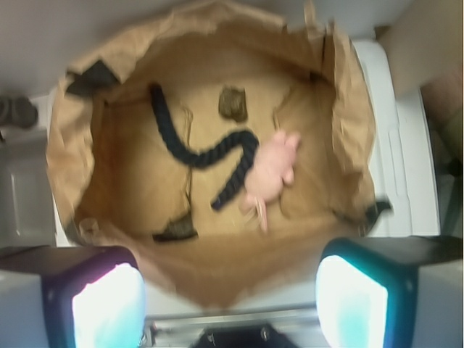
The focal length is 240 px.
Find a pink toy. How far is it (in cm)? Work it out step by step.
Position in the image: (271, 170)
Opposite edges: (255, 210), (288, 135)
Span in the image = √((288 − 255)² + (210 − 135)²) = 82 px
Physical span ≈ 8.5 cm
Distance from the camera = focal length × physical span / span in the image = 240 × 8.5 / 82 = 24.9 cm
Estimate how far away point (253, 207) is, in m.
0.245
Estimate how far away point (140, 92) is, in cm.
26.8
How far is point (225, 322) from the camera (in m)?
0.262
